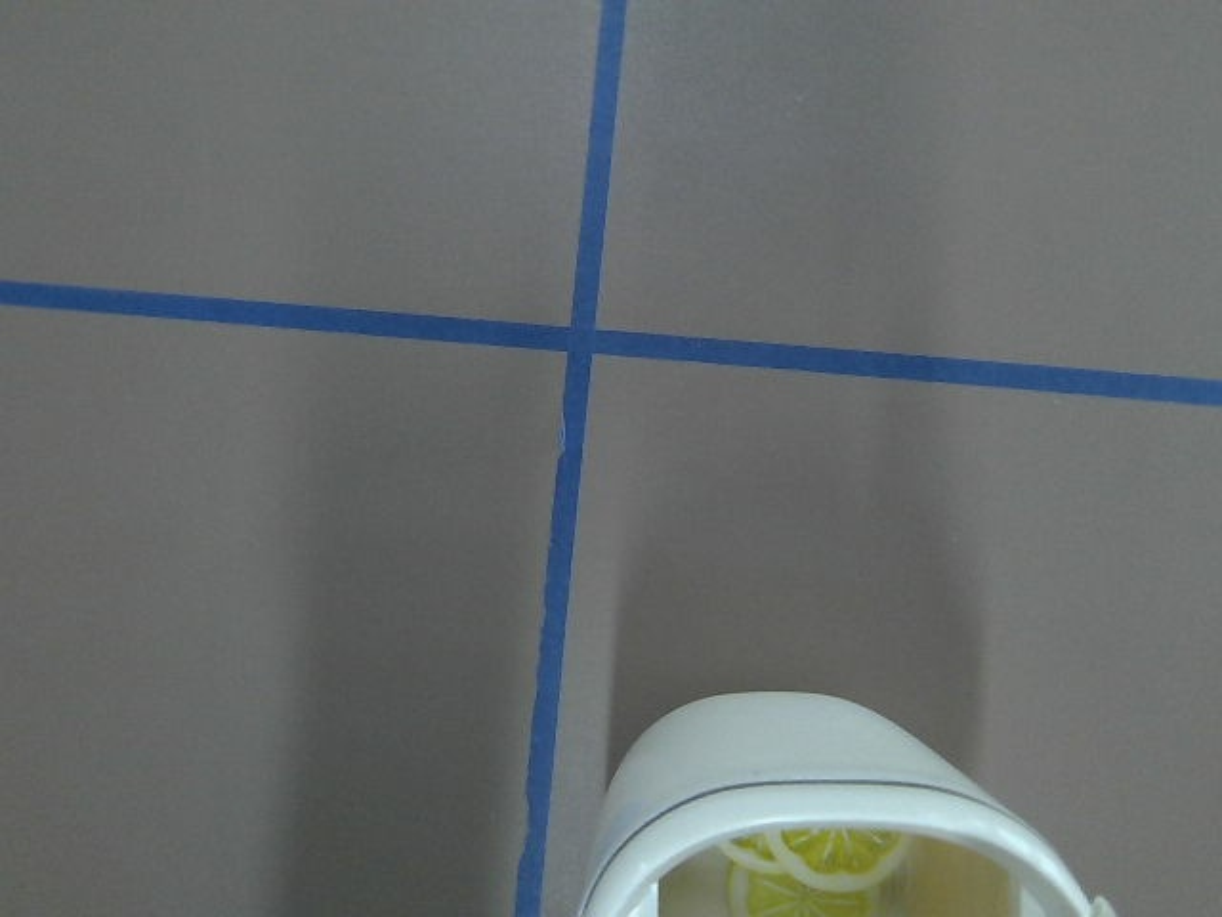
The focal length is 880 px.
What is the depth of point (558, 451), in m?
0.353
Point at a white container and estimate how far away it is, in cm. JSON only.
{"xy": [736, 765], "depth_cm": 23.7}
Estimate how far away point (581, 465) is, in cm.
35.3
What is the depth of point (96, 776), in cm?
35.6
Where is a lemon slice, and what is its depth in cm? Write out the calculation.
Position in the image: (825, 858)
Edge pixels: (776, 859), (902, 859)
Apparent size = 902 − 776 = 126 px
True size ≈ 4.7 cm
Distance = focal length × true size / apparent size = 880 × 4.7 / 126 = 32.8 cm
